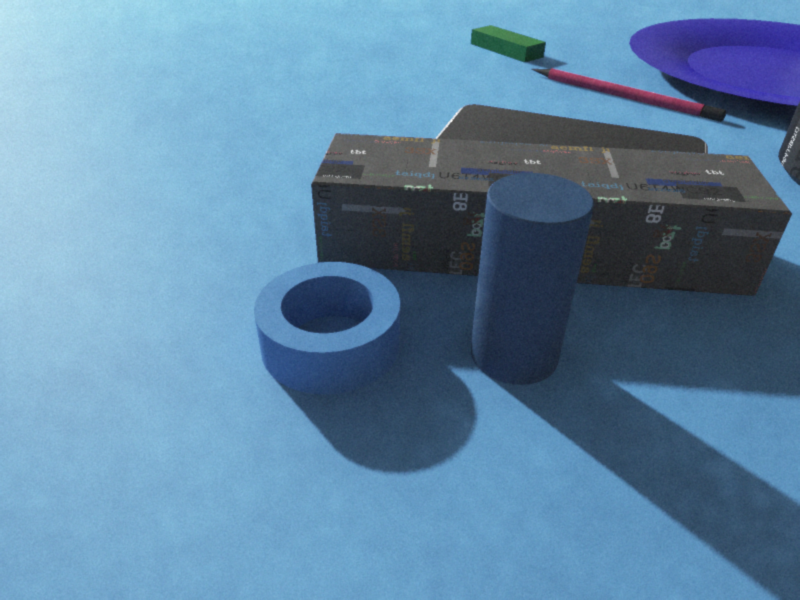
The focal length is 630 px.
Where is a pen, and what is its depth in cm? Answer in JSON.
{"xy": [635, 94], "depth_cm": 41.9}
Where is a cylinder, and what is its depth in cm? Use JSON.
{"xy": [528, 274], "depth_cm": 18.4}
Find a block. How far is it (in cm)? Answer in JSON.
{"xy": [508, 43], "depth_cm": 49.1}
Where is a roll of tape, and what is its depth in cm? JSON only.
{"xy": [328, 352], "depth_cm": 19.6}
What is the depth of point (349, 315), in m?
0.238
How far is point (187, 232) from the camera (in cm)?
28.6
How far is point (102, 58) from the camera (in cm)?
48.4
